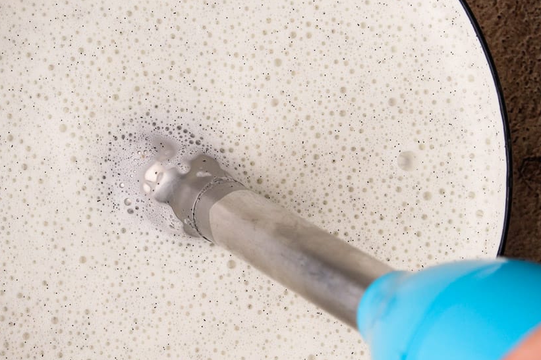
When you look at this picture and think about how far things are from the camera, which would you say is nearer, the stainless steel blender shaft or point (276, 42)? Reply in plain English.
Pretty sure it's the stainless steel blender shaft.
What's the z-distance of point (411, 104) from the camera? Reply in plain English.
Looks like 48.4cm.
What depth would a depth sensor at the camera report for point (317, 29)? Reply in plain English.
It's roughly 48.1cm from the lens.
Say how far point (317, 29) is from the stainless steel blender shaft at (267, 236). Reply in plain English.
Just about 14.0cm.
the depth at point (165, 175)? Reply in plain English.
Approximately 47.3cm.
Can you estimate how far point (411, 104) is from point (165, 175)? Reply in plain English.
The distance is about 10.8cm.
